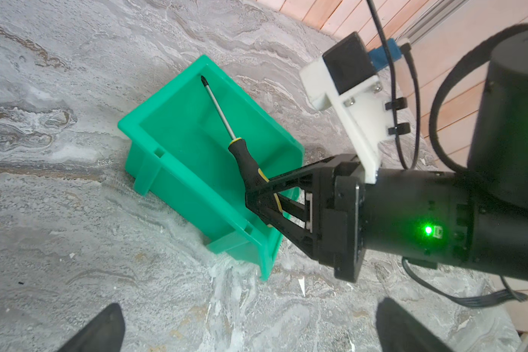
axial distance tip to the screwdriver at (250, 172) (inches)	5.1
